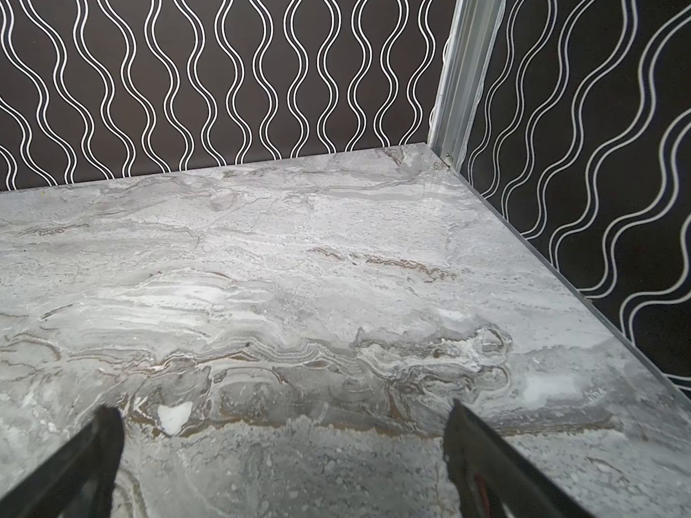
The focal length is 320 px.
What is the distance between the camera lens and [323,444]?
0.616ft

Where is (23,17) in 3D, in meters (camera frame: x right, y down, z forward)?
(-0.356, -0.252, 0.288)

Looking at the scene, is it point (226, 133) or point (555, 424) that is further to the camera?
point (226, 133)

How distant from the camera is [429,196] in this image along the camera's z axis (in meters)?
0.37

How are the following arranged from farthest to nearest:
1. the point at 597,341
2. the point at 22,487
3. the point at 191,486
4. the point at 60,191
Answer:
the point at 60,191 > the point at 597,341 > the point at 191,486 > the point at 22,487

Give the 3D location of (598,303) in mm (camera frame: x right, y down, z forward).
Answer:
(223, 36, 342)

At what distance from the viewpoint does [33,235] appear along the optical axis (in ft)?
0.95

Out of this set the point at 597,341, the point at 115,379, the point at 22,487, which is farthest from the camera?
the point at 597,341

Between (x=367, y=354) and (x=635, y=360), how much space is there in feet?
0.55

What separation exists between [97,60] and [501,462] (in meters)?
0.49

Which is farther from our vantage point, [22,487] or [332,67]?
[332,67]

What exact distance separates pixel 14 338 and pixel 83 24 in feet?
1.07

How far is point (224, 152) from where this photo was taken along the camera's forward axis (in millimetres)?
433

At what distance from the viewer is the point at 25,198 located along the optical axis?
1.101 feet

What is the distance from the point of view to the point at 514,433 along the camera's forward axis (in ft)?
0.67

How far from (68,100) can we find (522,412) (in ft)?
1.77

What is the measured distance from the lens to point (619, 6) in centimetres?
28.0

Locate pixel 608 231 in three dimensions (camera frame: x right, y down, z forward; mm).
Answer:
(218, -24, 320)

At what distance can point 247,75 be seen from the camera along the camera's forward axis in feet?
1.26

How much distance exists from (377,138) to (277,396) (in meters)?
0.38

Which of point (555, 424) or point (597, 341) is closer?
point (555, 424)

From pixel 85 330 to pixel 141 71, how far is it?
302mm

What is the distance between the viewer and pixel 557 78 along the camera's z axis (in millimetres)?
340
